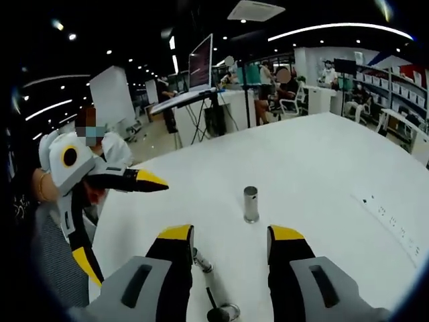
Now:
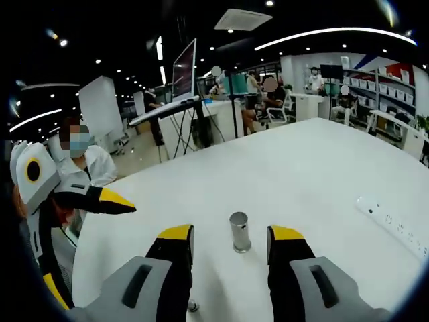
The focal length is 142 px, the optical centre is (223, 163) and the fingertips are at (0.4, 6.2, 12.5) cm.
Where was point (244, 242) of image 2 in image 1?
[254, 214]
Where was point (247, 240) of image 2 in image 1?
[255, 212]
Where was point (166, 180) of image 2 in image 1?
[185, 164]
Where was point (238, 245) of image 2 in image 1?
[248, 216]
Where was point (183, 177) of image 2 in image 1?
[200, 162]
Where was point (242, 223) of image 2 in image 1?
[253, 194]
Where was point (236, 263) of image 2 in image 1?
[246, 233]
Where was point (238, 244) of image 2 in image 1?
[249, 215]
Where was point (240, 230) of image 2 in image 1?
[251, 201]
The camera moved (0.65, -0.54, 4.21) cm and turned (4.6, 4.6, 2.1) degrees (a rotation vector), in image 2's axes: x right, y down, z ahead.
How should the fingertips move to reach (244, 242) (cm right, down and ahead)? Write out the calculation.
Same point in image 1: (254, 214)
Lens distortion: too large to triangulate
Depth ≈ 15.1 cm
Right of the camera ≈ 2.6 cm
Down from the camera ≈ 9.5 cm
From the fingertips = (right, down, depth) − fingertips = (2.6, 9.5, 15.1) − (0.4, 6.2, 12.5) = (2.2, 3.3, 2.6) cm
Between the fingers? no
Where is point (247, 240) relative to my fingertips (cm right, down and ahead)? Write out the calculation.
Same point in image 1: (255, 212)
Lens distortion: too large to triangulate
Depth ≈ 15.0 cm
Right of the camera ≈ 2.8 cm
Down from the camera ≈ 9.2 cm
From the fingertips = (right, down, depth) − fingertips = (2.8, 9.2, 15.0) − (0.4, 6.2, 12.5) = (2.4, 3.0, 2.5) cm
Between the fingers? no
